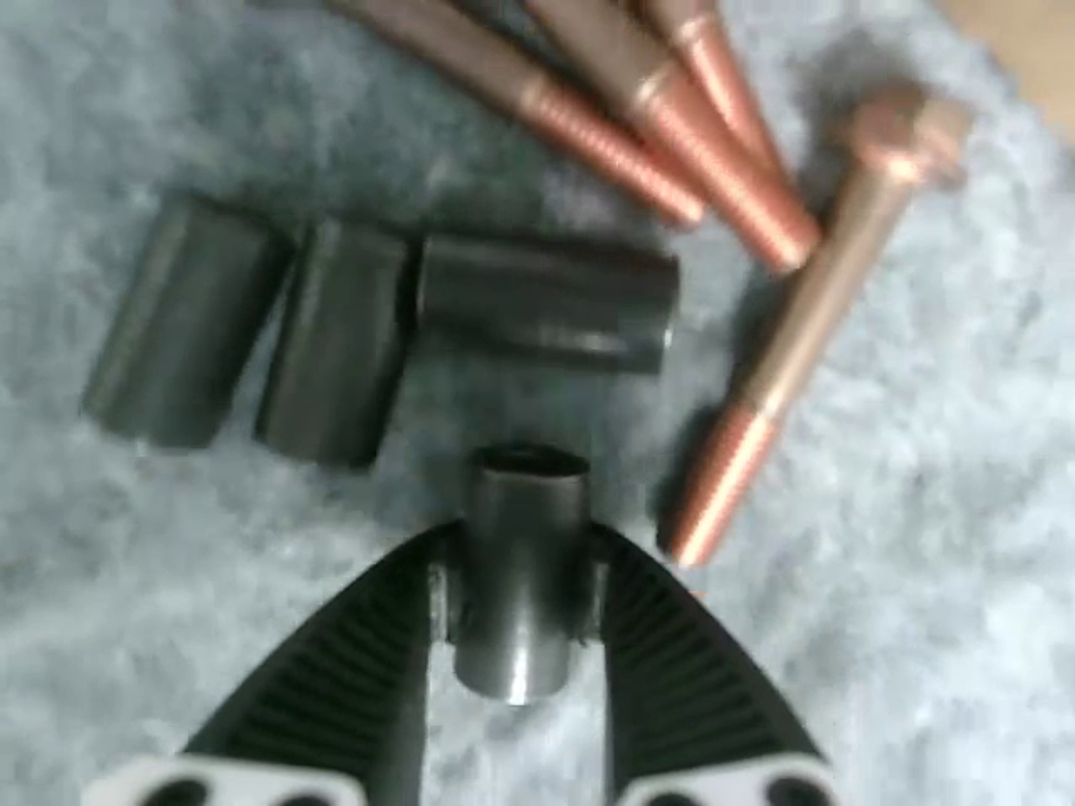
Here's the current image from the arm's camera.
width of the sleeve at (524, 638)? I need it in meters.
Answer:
Close to 0.018 m.
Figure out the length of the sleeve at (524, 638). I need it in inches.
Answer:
Probably 1.4 in.
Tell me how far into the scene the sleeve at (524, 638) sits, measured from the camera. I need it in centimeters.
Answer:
The depth is 10.4 cm.
